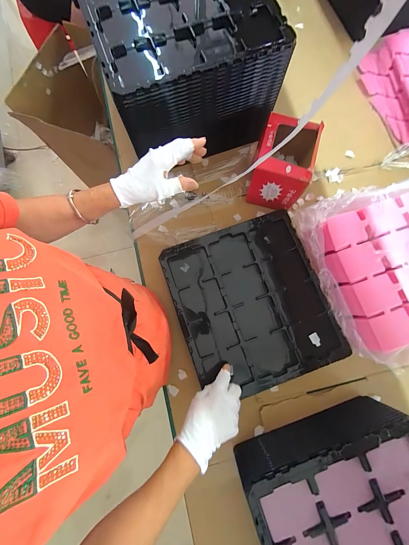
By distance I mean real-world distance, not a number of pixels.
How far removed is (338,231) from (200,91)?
431 millimetres

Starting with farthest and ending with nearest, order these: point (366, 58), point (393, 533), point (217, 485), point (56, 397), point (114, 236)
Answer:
point (114, 236), point (366, 58), point (217, 485), point (393, 533), point (56, 397)

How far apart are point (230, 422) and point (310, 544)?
0.786 feet

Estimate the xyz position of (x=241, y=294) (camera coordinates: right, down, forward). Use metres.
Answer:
(0.088, 0.053, 0.514)

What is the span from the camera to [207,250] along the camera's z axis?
1.715 feet

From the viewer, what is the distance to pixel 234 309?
1.661 ft

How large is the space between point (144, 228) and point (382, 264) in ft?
1.889

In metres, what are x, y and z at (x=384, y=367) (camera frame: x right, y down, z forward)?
(0.435, 0.231, 0.524)

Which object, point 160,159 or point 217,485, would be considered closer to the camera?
point 160,159

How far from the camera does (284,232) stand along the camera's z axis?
20.60 inches

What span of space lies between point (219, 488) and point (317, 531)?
0.203 metres

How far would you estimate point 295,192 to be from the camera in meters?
0.505

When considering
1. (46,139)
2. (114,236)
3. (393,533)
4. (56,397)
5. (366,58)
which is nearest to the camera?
(56,397)

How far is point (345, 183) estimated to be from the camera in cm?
61.2

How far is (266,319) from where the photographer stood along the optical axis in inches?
19.66

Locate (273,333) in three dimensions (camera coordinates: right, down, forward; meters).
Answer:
(0.157, 0.139, 0.492)

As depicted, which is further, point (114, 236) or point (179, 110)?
point (114, 236)

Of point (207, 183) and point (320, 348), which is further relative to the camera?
point (207, 183)

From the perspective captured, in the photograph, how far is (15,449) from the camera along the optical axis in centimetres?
14.1

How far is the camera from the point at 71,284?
8.43 inches

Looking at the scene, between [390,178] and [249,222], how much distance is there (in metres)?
0.427

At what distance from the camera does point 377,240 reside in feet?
1.668

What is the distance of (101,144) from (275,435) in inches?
39.19
